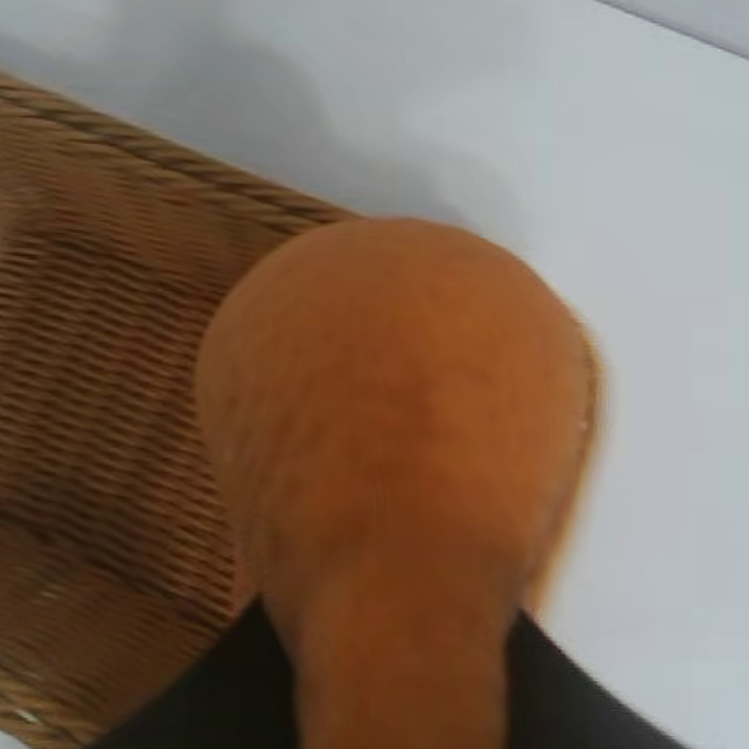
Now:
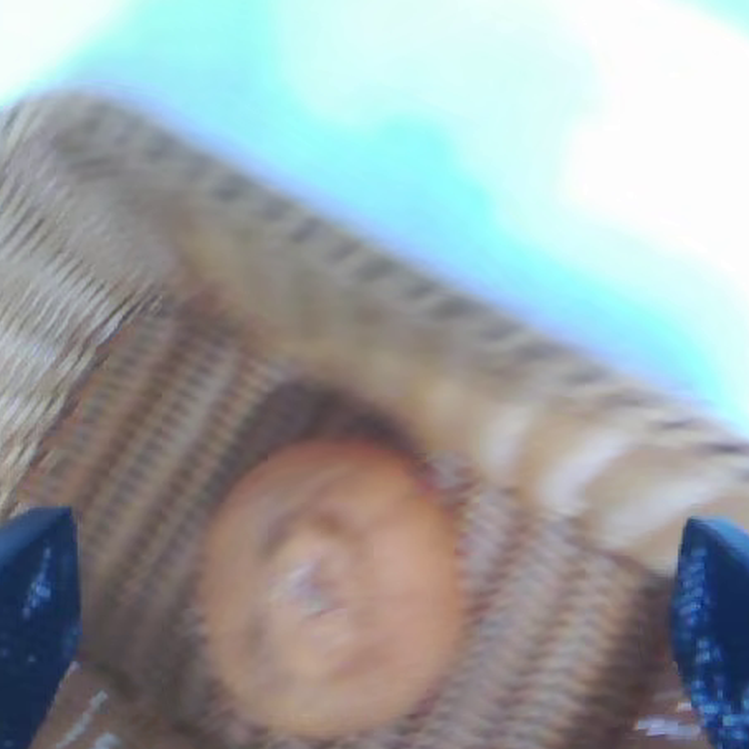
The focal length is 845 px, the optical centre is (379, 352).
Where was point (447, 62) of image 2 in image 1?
out of view
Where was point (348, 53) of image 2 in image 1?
out of view
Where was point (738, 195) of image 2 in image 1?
out of view
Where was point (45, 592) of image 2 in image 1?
on the gripper
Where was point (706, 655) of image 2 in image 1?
on the gripper
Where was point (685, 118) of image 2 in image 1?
out of view
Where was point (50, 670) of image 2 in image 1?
on the gripper
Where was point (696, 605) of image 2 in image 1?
on the gripper
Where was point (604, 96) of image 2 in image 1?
out of view
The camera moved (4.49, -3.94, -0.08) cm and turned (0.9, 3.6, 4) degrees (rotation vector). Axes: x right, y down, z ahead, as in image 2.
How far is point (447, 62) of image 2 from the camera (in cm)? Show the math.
Match in image 1: out of view, so can't triangulate
Depth ≈ 33.1 cm
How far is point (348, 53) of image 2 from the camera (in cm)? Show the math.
Match in image 1: out of view, so can't triangulate
Depth ≈ 33.5 cm
